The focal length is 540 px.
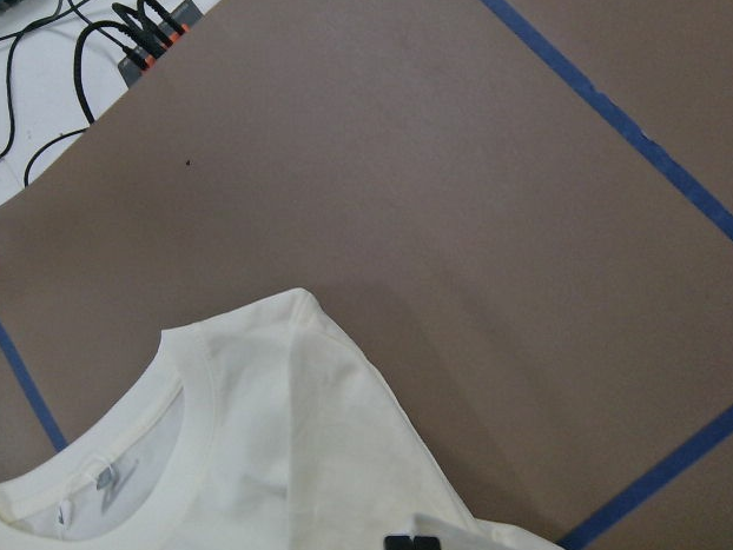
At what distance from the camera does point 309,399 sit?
322 mm

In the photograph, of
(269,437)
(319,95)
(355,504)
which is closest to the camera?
(355,504)

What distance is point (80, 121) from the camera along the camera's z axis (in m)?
0.523

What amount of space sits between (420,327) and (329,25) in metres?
0.208

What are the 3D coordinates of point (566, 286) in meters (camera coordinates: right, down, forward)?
(0.110, 0.007, 0.301)

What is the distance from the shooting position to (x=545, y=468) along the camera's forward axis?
0.289 metres

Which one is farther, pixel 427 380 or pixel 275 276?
pixel 275 276

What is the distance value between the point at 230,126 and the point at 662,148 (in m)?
0.264

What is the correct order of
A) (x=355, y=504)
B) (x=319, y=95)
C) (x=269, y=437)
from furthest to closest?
(x=319, y=95), (x=269, y=437), (x=355, y=504)

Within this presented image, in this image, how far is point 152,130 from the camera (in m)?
0.379

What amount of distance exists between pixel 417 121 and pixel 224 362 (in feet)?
0.627

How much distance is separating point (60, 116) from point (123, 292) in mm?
274

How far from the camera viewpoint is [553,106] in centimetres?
31.8

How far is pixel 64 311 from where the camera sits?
14.65 inches

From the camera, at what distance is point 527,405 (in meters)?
0.296

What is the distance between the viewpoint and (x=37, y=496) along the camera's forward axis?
355 mm

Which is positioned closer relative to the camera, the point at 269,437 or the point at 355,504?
the point at 355,504

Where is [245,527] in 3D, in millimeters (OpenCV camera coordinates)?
(-71, 147, 318)

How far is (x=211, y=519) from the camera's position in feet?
1.065

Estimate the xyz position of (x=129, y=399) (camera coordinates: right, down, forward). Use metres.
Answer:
(-0.153, 0.080, 0.351)

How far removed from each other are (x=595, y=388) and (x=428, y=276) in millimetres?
108

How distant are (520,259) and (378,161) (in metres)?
0.104

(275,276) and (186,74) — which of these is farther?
(186,74)
